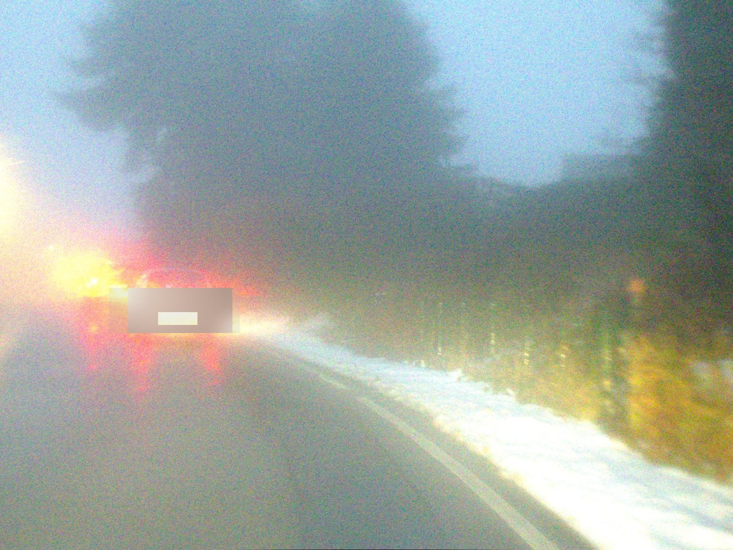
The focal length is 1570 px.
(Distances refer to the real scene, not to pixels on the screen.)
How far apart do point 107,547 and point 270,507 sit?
4.71 ft

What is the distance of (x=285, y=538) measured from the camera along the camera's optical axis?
8456 millimetres

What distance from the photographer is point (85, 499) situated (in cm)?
983

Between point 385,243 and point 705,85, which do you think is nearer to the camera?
point 705,85

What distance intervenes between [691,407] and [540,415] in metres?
3.25

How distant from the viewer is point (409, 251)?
33767 mm

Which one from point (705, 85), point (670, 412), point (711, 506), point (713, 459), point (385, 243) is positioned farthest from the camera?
point (385, 243)

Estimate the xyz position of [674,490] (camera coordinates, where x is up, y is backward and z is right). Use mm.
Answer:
(-1373, -10101, 1978)

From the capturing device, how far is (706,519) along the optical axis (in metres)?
8.89

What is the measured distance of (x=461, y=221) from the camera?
107 ft

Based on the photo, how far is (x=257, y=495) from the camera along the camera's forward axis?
992cm

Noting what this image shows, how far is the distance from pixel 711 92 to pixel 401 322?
10861 mm

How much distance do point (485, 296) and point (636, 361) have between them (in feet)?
35.2

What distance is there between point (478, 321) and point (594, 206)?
12.3 meters

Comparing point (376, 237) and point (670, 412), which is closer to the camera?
point (670, 412)

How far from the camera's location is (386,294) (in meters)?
32.3

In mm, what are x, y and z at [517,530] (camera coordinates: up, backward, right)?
(-1415, -8768, 842)

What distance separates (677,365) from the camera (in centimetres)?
1121

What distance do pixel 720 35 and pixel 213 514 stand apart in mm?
6401

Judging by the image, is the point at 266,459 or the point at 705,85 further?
the point at 705,85

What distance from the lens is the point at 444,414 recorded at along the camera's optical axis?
1465cm

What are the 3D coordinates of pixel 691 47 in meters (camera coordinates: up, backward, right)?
(1.85, -12.90, 2.67)

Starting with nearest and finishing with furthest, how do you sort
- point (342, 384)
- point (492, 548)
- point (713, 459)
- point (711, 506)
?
point (492, 548)
point (711, 506)
point (713, 459)
point (342, 384)
